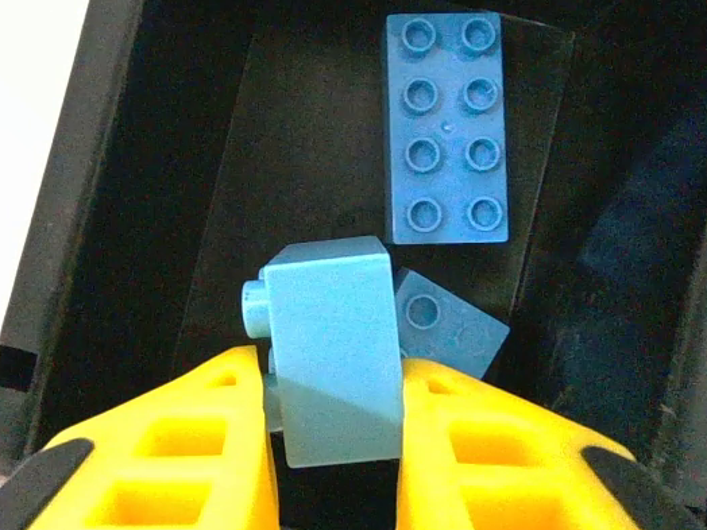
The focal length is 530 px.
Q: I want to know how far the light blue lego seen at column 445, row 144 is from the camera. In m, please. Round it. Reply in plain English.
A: The light blue lego seen at column 445, row 144 lies at roughly 0.14 meters from the camera.
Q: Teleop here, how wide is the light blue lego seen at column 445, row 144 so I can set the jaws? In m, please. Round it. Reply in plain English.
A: The light blue lego seen at column 445, row 144 is approximately 0.03 meters in width.
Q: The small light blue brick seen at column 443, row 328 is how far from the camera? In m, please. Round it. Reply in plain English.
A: The small light blue brick seen at column 443, row 328 has a depth from the camera of 0.14 meters.
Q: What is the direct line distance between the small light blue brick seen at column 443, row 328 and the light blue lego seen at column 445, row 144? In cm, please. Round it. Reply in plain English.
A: In the real scene, the small light blue brick seen at column 443, row 328 and the light blue lego seen at column 445, row 144 are separated by 5 centimeters, point to point.
